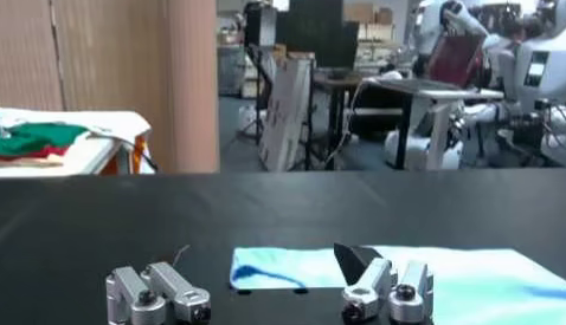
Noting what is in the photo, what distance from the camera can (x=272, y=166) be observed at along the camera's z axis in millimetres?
3006

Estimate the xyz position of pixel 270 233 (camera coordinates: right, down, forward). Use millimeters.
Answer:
(-17, 90, 495)

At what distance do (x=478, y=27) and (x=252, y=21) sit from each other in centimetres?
168.8

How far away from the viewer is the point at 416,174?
721 millimetres

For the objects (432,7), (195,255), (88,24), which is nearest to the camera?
(195,255)

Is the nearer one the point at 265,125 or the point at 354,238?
the point at 354,238

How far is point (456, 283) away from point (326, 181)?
301 mm

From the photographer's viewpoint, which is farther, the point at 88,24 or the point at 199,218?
the point at 88,24

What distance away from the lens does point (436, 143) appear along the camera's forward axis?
197.4 centimetres

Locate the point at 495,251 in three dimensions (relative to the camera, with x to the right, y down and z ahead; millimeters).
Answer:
(243, 102, 466)

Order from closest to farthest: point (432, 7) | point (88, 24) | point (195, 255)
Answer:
1. point (195, 255)
2. point (88, 24)
3. point (432, 7)

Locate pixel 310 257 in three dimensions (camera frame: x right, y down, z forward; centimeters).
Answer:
(3.0, 10.6, 44.3)

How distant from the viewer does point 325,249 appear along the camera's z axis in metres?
0.46

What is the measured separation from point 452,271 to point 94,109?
1.72 m

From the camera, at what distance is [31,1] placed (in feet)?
4.98

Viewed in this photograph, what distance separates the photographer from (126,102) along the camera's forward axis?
1815mm

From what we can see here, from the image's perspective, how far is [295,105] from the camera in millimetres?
2671

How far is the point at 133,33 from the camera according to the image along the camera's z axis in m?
1.75

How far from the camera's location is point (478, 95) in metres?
1.75

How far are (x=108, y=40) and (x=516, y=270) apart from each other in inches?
69.53

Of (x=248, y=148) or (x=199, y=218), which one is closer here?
(x=199, y=218)

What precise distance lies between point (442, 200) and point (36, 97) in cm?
175.4

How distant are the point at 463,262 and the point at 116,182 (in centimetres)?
51.7
